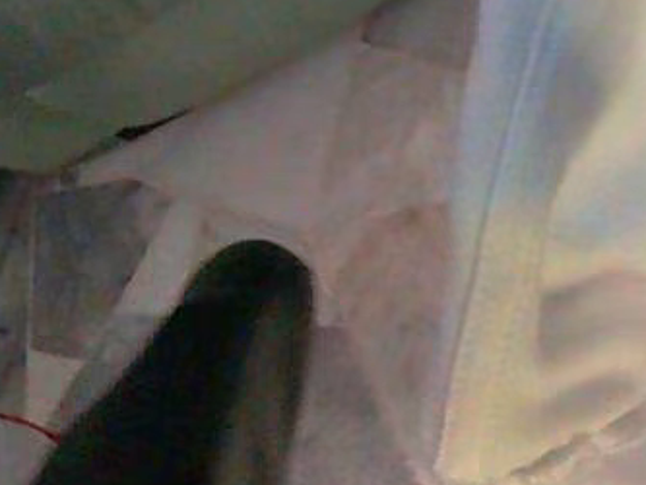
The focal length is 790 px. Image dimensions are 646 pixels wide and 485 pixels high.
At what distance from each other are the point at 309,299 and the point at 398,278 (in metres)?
0.69

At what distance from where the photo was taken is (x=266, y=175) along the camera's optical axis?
0.89 m

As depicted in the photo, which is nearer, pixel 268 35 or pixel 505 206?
pixel 505 206

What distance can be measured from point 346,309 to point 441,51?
0.943ft

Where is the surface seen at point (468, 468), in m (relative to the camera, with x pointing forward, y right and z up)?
(0.122, 0.023, -0.036)

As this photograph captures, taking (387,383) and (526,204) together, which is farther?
(387,383)

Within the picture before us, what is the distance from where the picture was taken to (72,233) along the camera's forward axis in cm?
101.1

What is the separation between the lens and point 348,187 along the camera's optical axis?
2.742 ft

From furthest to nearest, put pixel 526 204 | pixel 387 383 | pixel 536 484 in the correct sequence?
pixel 387 383 > pixel 536 484 > pixel 526 204

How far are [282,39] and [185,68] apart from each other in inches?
3.93

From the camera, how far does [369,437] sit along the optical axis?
76.1 centimetres

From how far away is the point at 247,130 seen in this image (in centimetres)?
91.4

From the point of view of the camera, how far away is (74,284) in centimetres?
99.2

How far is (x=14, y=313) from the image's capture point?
40.62 inches

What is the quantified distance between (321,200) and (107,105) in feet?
0.76

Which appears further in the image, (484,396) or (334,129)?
(334,129)

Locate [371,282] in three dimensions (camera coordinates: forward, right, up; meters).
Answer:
(0.800, 0.050, -0.041)

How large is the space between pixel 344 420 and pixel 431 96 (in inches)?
13.47

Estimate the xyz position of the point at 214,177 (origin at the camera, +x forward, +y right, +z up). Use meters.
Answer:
(0.922, -0.122, 0.074)

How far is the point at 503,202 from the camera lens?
0.330ft

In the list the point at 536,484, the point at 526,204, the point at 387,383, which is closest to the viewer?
the point at 526,204

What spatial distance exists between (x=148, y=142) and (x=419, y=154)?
0.36 m

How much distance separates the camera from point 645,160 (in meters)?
0.11
